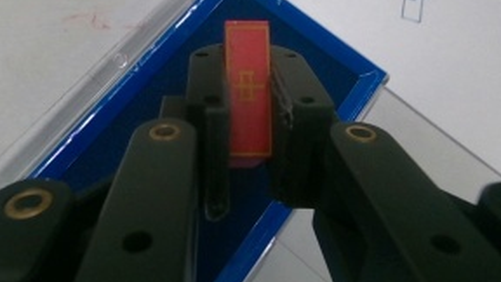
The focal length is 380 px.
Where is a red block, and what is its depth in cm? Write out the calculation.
Position in the image: (247, 33)
Edges: (246, 21), (250, 165)
Apparent size = sqrt((250 - 246)^2 + (165 - 21)^2) = 144 px
Real size ≈ 4.1 cm
Distance from the camera = focal length * real size / apparent size = 380 * 4.1 / 144 = 10.8 cm
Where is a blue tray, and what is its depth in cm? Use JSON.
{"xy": [235, 239], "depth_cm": 13.5}
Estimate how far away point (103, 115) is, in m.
0.143
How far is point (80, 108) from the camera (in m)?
0.158
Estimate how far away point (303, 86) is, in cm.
9.2
